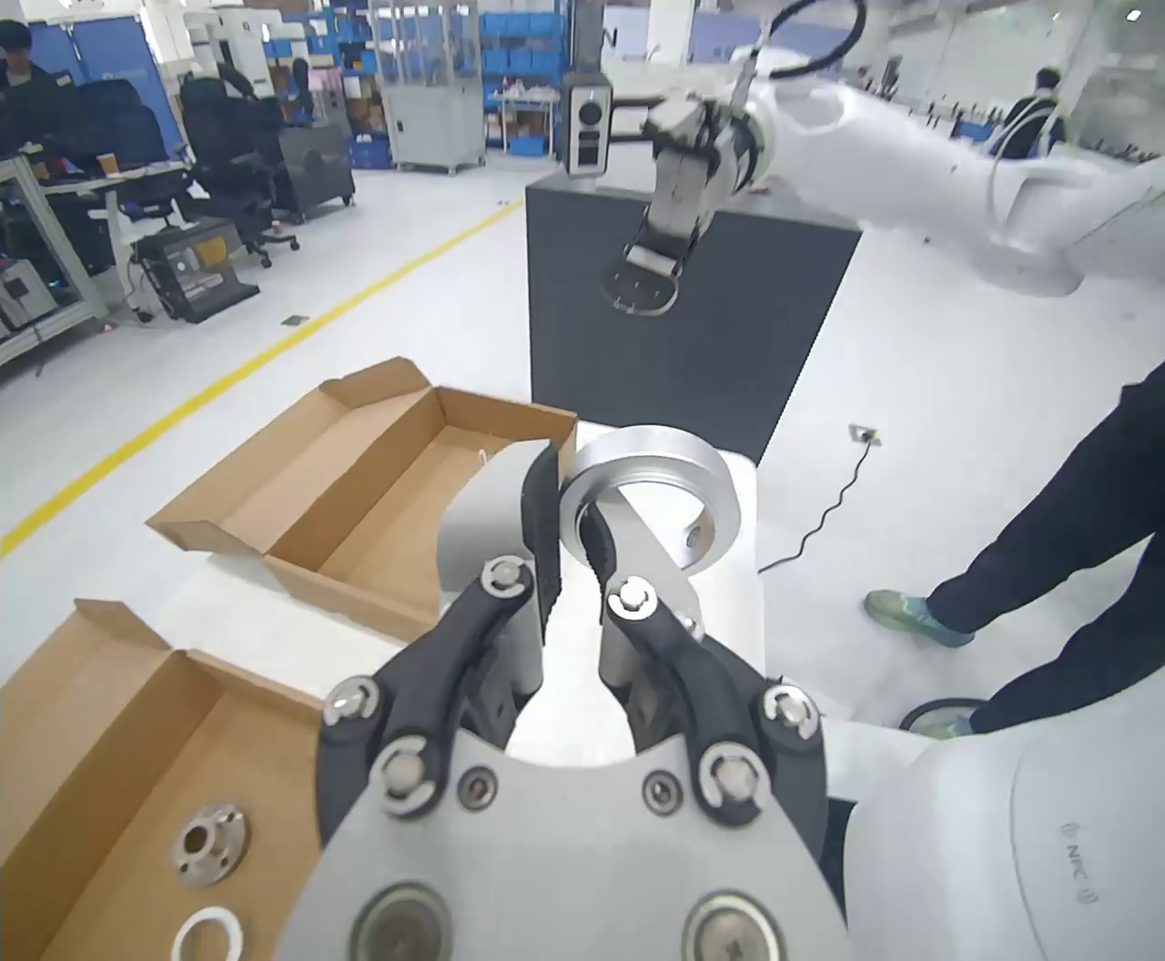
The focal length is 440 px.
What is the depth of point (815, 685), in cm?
113.2
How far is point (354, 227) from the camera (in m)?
3.64
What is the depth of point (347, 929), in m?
0.05
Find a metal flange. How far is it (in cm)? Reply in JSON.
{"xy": [209, 843], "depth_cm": 28.3}
